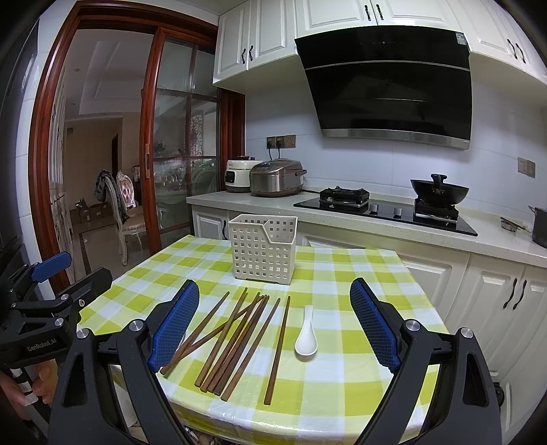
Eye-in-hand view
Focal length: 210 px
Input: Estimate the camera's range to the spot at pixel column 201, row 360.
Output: 265 mm
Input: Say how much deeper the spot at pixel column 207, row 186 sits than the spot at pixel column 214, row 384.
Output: 1446 mm
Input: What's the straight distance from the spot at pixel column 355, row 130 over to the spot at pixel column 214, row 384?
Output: 1260 mm
